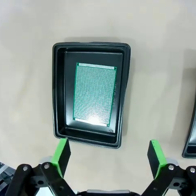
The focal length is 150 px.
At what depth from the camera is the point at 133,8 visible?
230 mm

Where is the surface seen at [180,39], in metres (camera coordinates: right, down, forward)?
(0.148, -0.109, 0.222)

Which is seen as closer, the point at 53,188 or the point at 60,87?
the point at 53,188

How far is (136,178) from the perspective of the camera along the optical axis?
1.002ft

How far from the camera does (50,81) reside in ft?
0.99

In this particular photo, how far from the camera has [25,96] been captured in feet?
1.08

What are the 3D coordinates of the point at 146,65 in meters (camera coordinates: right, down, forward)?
(0.087, -0.060, 0.249)

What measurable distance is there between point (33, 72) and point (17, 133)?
0.625 ft

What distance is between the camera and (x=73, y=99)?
0.30m

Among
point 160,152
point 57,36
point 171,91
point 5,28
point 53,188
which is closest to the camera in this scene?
point 53,188

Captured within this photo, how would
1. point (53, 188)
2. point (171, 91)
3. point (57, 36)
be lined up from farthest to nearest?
point (57, 36)
point (171, 91)
point (53, 188)

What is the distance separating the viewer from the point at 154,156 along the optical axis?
109mm

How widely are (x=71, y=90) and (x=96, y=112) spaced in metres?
0.07

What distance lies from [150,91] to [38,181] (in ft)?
0.76

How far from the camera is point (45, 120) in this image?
329 mm

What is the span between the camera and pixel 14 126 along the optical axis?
1.195ft

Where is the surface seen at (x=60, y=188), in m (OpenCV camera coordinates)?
(-0.024, 0.054, 0.074)

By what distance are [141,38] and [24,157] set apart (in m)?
0.44

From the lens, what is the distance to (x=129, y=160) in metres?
0.30

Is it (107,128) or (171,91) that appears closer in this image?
(171,91)

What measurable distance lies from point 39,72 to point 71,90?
8.7 cm

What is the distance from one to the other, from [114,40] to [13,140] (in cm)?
39.0

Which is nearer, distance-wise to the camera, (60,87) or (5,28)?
(60,87)
